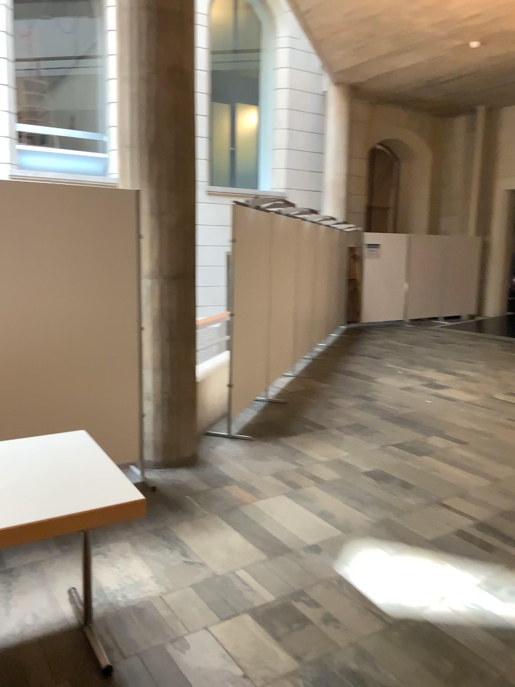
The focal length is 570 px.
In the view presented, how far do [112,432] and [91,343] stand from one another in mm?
618

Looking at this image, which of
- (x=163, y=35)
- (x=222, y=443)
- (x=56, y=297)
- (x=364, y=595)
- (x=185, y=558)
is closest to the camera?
(x=364, y=595)

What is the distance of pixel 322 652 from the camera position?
2250mm

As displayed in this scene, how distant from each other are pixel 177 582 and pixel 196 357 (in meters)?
1.92

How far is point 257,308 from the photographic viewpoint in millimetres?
4992

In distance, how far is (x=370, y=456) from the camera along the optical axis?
4.42 metres

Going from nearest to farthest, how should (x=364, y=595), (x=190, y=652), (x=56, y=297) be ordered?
(x=190, y=652)
(x=364, y=595)
(x=56, y=297)

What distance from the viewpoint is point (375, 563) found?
2.90 meters

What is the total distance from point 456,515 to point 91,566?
213cm

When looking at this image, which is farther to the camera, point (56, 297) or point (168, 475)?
point (168, 475)

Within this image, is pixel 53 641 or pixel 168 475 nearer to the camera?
pixel 53 641

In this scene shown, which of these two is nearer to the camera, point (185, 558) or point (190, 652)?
point (190, 652)

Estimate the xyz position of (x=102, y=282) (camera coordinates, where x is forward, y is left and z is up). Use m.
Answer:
(3.60, 0.97, 0.34)

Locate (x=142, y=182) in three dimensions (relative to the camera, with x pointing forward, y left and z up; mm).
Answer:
(3797, 760, 1020)

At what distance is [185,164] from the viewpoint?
3857mm

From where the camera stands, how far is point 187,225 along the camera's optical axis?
3.94 metres

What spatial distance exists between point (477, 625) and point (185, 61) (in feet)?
11.9

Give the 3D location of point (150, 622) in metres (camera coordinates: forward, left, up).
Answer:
(2.41, 0.45, -1.21)

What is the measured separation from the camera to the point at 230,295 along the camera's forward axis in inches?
183

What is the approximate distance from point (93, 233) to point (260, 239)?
5.64 feet

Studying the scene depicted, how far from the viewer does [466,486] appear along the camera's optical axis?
390cm

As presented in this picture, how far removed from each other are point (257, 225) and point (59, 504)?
11.0 feet

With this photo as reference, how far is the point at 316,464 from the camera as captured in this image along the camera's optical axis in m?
4.26
